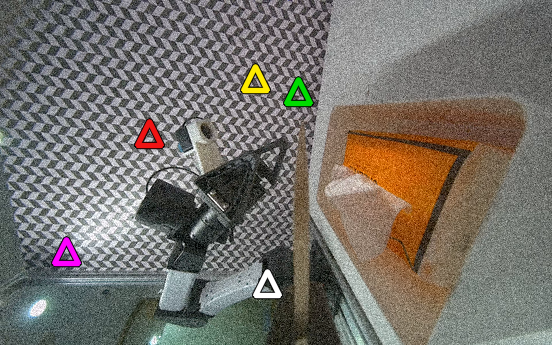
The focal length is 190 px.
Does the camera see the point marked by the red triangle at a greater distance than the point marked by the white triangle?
Yes
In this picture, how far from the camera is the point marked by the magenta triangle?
Approximately 23.4 in.
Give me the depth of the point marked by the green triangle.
The depth is 24.6 in.
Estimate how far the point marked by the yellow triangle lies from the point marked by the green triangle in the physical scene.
The distance is about 5.5 in.
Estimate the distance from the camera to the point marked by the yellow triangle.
It's 23.2 in away.
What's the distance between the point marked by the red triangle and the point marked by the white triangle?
Looks like 20.4 in.
